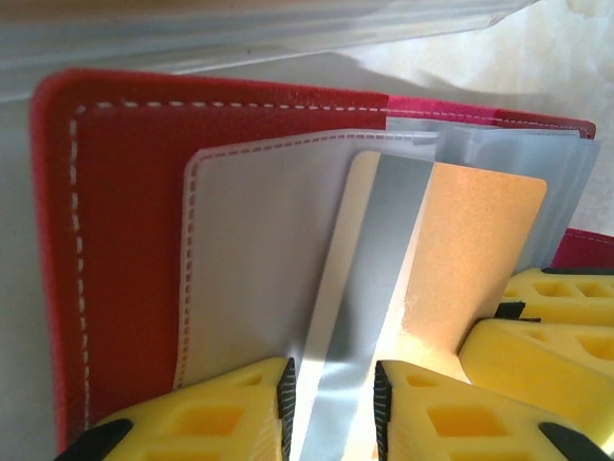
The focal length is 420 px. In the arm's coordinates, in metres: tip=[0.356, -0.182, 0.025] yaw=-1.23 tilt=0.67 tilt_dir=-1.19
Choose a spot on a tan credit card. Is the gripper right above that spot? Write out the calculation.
Tan credit card: pixel (476, 256)
Spot straight below the gripper: (326, 370)
Error right in the image: about 0.038 m
Error up in the image: about 0.021 m
Image right, in the arm's axes = (cos(yaw), sin(yaw)) = (cos(-1.23), sin(-1.23)) = (0.334, -0.942)
Image up, in the arm's axes = (-sin(yaw), cos(yaw)) = (0.942, 0.334)
Move = error right * image right + error up * image up = 0.038 * (0.334, -0.942) + 0.021 * (0.942, 0.334) = (0.032, -0.029) m
Target = tip + move = (0.356, -0.182) + (0.032, -0.029) = (0.388, -0.211) m
Distance to move = sqrt(0.032^2 + (-0.029)^2) = 0.043 m
Lined up (within 0.02 m)? 0.043 >= 0.02, so no
